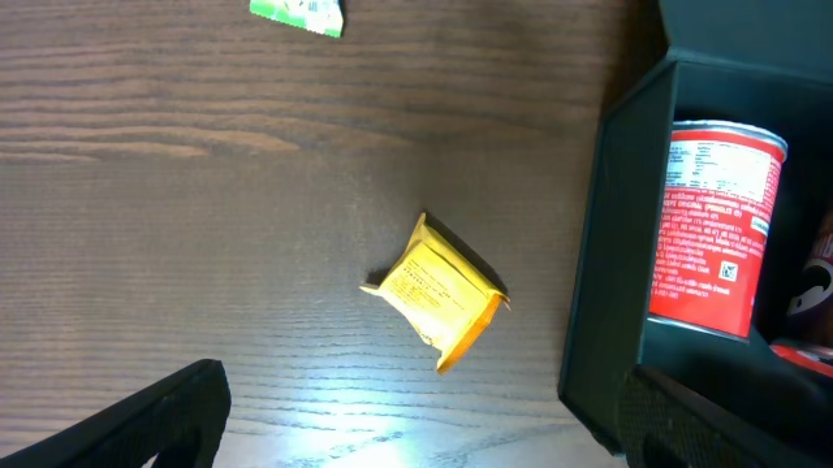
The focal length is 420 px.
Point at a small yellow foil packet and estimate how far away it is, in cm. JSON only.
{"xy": [435, 287], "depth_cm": 24.0}
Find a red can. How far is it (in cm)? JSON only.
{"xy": [726, 156], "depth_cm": 20.1}
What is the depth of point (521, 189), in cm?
27.1
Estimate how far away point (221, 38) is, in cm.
28.3
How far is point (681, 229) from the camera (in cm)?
20.3
